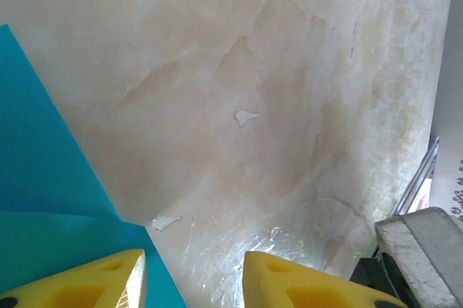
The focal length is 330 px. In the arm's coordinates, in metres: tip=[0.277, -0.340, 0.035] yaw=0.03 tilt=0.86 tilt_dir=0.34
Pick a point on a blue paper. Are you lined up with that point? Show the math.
Blue paper: at (0, 161)
Where the gripper would land, going straight down: (149, 243)
Error right in the picture: about -0.042 m
Error up in the picture: about 0.036 m
Picture right, in the arm's axes = (cos(yaw), sin(yaw)) = (cos(0.03), sin(0.03)) = (1.000, 0.030)
Picture up, in the arm's axes = (-sin(yaw), cos(yaw)) = (-0.030, 1.000)
Move = error right * picture right + error up * picture up = -0.042 * (1.000, 0.030) + 0.036 * (-0.030, 1.000) = (-0.043, 0.035) m
New position = tip + move = (0.277, -0.340) + (-0.043, 0.035) = (0.234, -0.305) m
Length of the move = sqrt((-0.043)^2 + 0.035^2) = 0.055 m
Lined up (within 0.02 m)? 0.055 >= 0.02, so no
